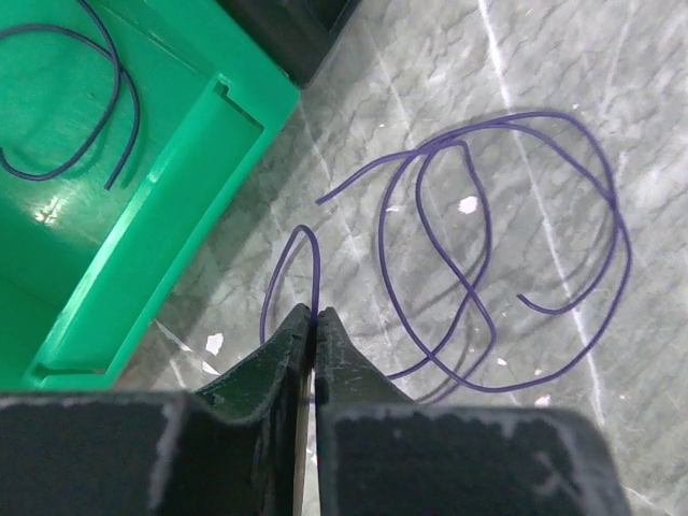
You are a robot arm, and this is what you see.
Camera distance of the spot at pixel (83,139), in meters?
The camera is 0.157 m from the spot at pixel (83,139).
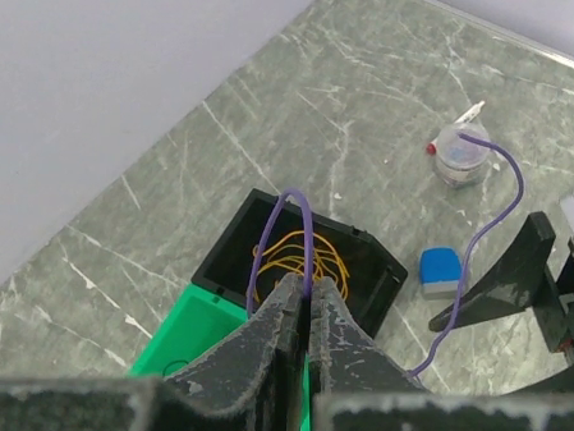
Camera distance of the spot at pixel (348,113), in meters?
The camera is 0.729 m from the spot at pixel (348,113).
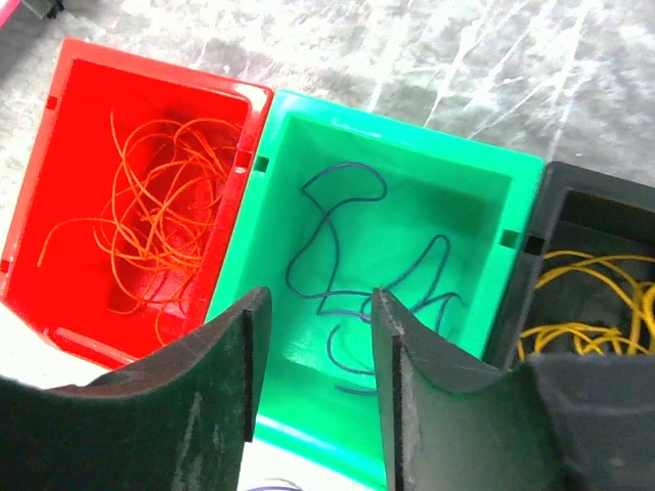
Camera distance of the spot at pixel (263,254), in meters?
The camera is 0.221 m from the spot at pixel (263,254).
